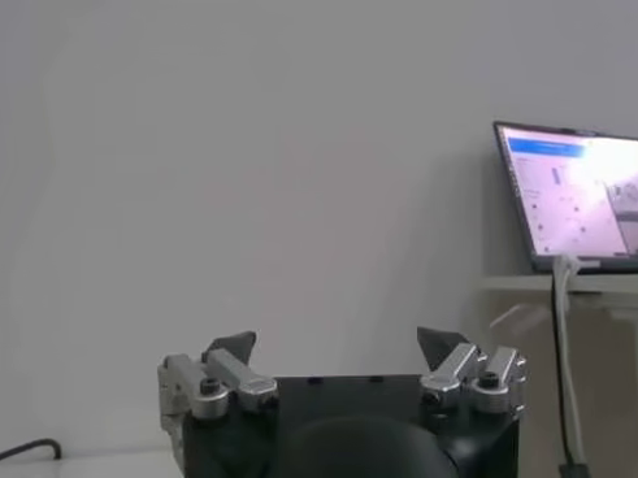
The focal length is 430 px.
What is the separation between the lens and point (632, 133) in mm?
809

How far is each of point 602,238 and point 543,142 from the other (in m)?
0.180

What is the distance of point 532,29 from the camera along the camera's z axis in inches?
30.48

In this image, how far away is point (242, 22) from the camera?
2.091 ft

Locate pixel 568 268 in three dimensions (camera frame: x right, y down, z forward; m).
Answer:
(0.276, 0.032, 0.465)

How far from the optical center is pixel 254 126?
2.054ft

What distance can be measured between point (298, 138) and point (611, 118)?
0.611 m

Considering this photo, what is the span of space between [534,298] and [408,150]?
29.1 centimetres

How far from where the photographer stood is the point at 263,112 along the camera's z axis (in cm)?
63.2

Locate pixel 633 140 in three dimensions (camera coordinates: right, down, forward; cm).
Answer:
(57.3, -17.9, 76.5)

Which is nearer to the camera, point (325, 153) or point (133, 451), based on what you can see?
point (133, 451)

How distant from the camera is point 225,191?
607mm

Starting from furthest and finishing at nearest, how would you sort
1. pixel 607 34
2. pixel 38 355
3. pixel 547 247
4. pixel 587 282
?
pixel 607 34 → pixel 547 247 → pixel 38 355 → pixel 587 282

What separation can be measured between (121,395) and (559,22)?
3.153ft

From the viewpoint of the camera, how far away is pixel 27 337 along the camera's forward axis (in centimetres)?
53.3

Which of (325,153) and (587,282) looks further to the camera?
(325,153)

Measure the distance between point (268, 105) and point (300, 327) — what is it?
1.075 ft

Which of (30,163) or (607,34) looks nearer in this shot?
(30,163)

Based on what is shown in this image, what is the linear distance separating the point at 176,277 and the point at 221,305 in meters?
0.072

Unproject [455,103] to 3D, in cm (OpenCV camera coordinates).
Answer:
(22.9, -22.7, 71.7)

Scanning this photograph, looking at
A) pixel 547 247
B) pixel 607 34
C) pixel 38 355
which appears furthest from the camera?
pixel 607 34

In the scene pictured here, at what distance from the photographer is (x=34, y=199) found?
546 mm

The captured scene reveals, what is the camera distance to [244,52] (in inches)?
24.95
